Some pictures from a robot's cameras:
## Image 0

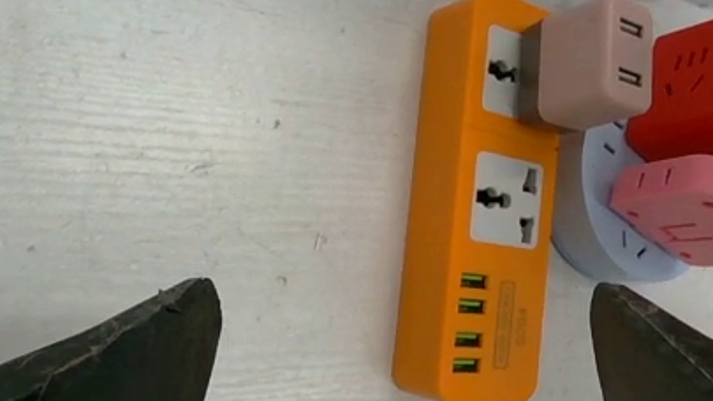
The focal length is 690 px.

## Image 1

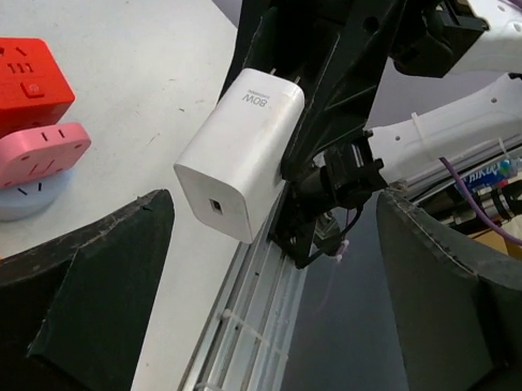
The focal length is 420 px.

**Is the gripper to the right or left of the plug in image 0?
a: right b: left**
b

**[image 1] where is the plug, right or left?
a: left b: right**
a

